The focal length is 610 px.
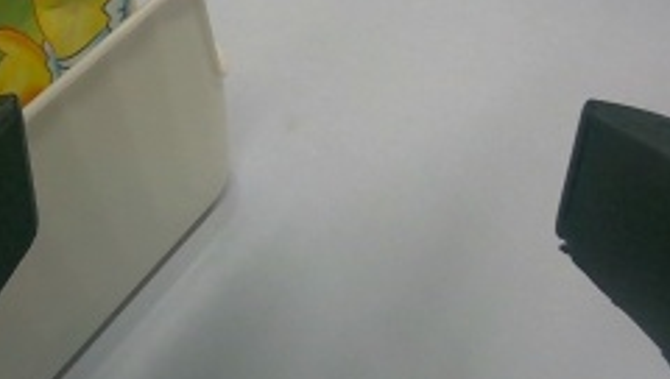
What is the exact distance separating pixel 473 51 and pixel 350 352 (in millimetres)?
141

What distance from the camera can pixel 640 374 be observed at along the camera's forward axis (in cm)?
16.7

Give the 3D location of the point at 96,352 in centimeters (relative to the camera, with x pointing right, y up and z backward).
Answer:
(-6.8, -4.7, -16.7)

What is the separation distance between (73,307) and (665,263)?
0.131 metres

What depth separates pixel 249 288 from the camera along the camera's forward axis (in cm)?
18.1

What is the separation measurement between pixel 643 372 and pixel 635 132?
10.4 centimetres

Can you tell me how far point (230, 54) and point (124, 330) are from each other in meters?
0.130

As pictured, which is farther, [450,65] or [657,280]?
[450,65]

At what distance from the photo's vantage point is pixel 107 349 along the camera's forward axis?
0.168 m

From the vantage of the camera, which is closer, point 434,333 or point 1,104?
point 1,104

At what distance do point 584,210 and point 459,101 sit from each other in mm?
143

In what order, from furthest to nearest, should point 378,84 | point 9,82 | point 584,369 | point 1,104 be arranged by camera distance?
point 378,84 → point 584,369 → point 9,82 → point 1,104

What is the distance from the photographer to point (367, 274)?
185mm

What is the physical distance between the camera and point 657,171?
0.272 feet

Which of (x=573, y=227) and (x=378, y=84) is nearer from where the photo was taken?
(x=573, y=227)

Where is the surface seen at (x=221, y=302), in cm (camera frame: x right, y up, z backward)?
(-3.4, -3.3, -17.8)

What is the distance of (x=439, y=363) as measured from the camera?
168 mm

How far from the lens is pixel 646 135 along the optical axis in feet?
0.282

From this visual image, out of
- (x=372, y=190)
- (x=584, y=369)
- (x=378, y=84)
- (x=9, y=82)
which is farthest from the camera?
(x=378, y=84)

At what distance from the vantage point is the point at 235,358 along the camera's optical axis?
168 millimetres

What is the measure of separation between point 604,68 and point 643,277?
0.179 metres

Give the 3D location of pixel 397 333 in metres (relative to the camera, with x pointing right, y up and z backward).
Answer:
(0.016, -0.039, -0.173)

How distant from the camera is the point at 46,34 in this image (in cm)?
14.1
